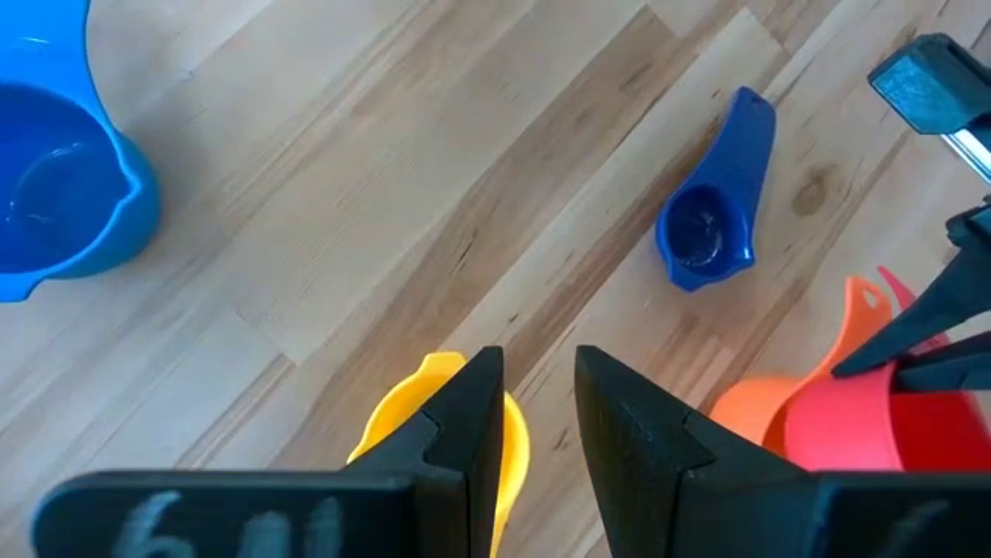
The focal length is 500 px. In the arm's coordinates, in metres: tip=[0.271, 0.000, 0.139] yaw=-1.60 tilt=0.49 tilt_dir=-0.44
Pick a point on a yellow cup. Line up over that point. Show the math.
Yellow cup: at (435, 365)
Spot straight below the gripper: (458, 350)
Gap right in the picture ≈ -0.015 m
Gap up in the picture ≈ -0.004 m
Picture right, in the arm's axes = (cos(yaw), sin(yaw)) = (cos(-1.60), sin(-1.60)) = (-0.029, -1.000)
Picture up, in the arm's axes = (-sin(yaw), cos(yaw)) = (1.000, -0.029)
Move = gap right × picture right + gap up × picture up = -0.015 × (-0.029, -1.000) + (-0.004) × (1.000, -0.029) = (-0.004, 0.015) m
Target = tip + move = (0.271, 0.000) + (-0.004, 0.015) = (0.267, 0.015) m
Length of the move = √((-0.004)² + 0.015²) = 0.016 m
Already lined up (within 0.02 m)? 0.016 < 0.02, so yes
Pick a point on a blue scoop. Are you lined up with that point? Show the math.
Blue scoop: at (78, 177)
Spot straight below the gripper: (458, 350)
Gap right in the picture ≈ -0.174 m
Gap up in the picture ≈ 0.080 m
Picture right, in the arm's axes = (cos(yaw), sin(yaw)) = (cos(-1.60), sin(-1.60)) = (-0.029, -1.000)
Picture up, in the arm's axes = (-sin(yaw), cos(yaw)) = (1.000, -0.029)
Move = gap right × picture right + gap up × picture up = -0.174 × (-0.029, -1.000) + 0.080 × (1.000, -0.029) = (0.085, 0.172) m
Target = tip + move = (0.271, 0.000) + (0.085, 0.172) = (0.356, 0.172) m
Length of the move = √(0.085² + 0.172²) = 0.192 m
Lined up (within 0.02 m)? 0.192 ≥ 0.02, so no
